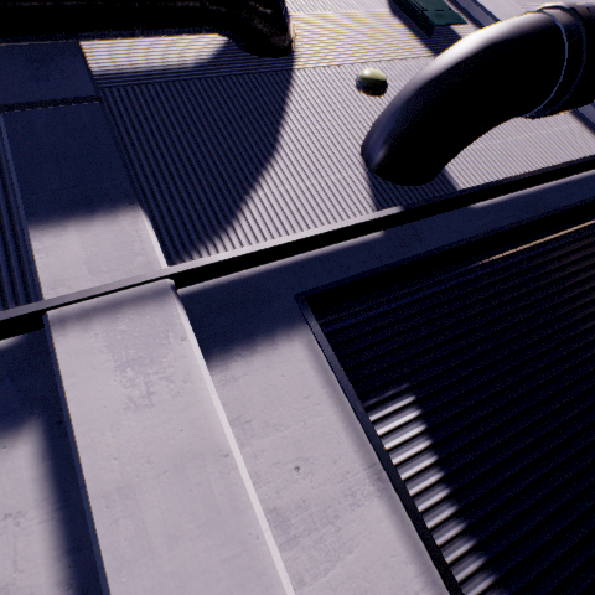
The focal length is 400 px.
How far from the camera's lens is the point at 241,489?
267 centimetres

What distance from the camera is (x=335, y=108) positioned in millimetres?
5482

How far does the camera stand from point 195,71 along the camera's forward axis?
5467 millimetres

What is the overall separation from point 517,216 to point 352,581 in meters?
4.39

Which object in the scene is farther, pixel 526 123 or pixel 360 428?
pixel 526 123

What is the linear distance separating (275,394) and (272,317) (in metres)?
0.72

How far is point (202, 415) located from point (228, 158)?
119 inches

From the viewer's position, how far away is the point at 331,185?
4673 mm

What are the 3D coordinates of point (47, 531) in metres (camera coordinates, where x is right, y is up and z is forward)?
(-1.60, -1.51, 2.61)

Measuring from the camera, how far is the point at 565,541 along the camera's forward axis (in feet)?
10.4

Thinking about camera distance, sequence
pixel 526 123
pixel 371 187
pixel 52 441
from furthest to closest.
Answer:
pixel 526 123
pixel 371 187
pixel 52 441

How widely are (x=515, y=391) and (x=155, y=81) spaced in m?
5.59

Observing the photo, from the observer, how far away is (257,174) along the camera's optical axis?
4.60 metres

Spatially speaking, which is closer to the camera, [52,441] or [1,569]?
[1,569]

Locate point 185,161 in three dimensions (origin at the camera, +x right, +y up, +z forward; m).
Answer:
(-1.23, 1.50, 4.55)

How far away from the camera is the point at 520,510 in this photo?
3.27 meters

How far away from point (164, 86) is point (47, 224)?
8.62ft

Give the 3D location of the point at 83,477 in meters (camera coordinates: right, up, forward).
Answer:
(-1.37, -1.17, 2.62)

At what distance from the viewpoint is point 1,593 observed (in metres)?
2.43

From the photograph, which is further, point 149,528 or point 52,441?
point 52,441

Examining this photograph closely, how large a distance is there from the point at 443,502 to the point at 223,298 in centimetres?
261

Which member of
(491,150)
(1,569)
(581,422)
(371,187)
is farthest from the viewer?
(491,150)

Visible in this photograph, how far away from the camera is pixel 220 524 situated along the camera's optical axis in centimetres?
255
